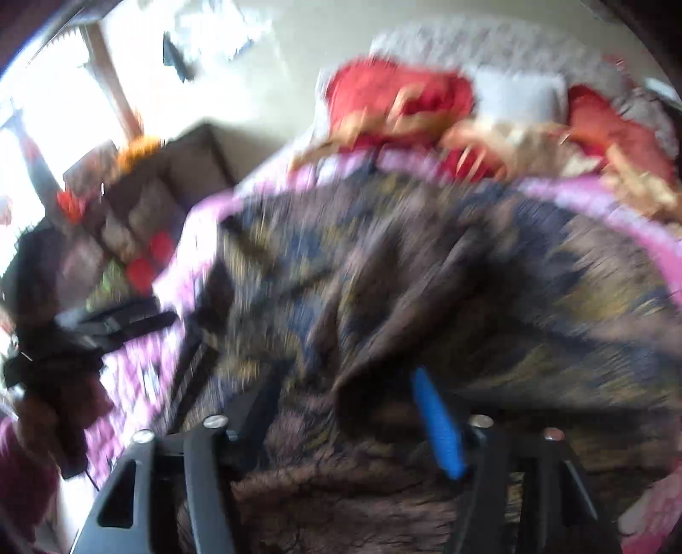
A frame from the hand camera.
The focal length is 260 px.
Tell me which of pixel (399,337) and pixel (144,374) is more distant from the lens. Answer: Pixel (144,374).
Between the garment at (426,264) and pixel (300,129), what's the distance (inches)? Answer: Roughly 52.2 inches.
Say the depth of the garment at (426,264). Measure in inches. Answer: Roughly 6.5 inches.
Depth-wise, which is further back, pixel (241,168) or pixel (300,129)? Answer: Pixel (241,168).
Which of pixel (200,311) and pixel (520,346) is the camera farther from? Answer: Pixel (200,311).
distance from camera to pixel (303,506) (inches)? Answer: Roughly 4.8 inches.
Give me the direct distance from pixel (520,346) to pixel (303,506). Measure in inches. Answer: Roughly 6.2 inches.
